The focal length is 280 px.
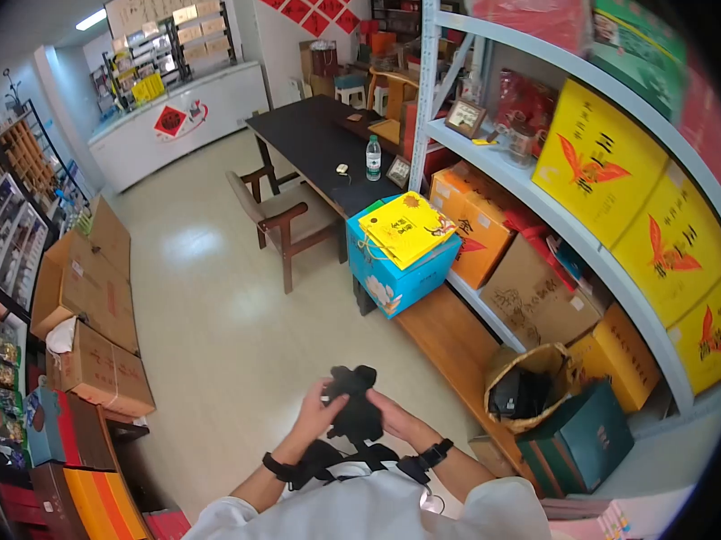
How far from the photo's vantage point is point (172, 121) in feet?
7.363

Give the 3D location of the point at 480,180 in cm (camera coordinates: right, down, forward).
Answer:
(48.3, -35.0, 98.6)

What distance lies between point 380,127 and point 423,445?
4.957 ft

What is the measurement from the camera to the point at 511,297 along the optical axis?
0.942m

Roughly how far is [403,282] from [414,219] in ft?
0.746

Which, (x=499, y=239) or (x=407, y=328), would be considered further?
(x=407, y=328)

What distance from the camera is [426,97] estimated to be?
0.775 meters

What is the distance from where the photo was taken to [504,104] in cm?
77.5

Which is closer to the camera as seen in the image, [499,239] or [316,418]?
[316,418]

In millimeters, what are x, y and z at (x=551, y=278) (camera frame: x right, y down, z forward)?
(618, 28, 736)

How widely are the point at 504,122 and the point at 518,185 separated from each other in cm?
27.2

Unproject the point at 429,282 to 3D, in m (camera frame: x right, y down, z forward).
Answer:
(0.279, 0.049, 1.089)

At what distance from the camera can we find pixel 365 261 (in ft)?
3.495

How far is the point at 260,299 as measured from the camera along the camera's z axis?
1.669 m

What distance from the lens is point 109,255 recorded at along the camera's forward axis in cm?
140.8

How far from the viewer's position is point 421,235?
3.016 ft

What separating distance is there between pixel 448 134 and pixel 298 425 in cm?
91.9

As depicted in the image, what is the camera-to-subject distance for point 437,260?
3.247 ft

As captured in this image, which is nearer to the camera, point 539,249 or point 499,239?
point 539,249

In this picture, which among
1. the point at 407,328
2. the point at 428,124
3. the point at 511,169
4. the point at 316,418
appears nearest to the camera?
the point at 316,418

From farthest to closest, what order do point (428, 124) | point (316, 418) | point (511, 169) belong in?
point (428, 124), point (511, 169), point (316, 418)

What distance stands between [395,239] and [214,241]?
5.645 ft

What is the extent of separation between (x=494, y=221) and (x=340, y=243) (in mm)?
1090
